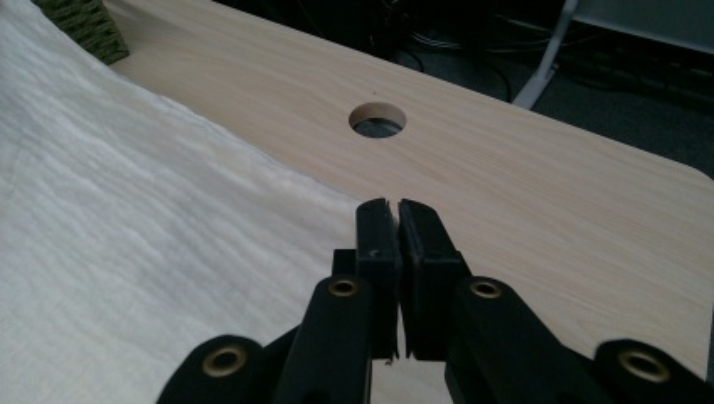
Question: Estimate the camera's range to the cloth at (143, 253).
Answer: 23.6 cm

Question: Point (196, 42) further away than point (490, 58)? Reply YES or NO.
Answer: NO

Question: which is nearer, point (452, 290) or point (415, 100)
Answer: point (452, 290)

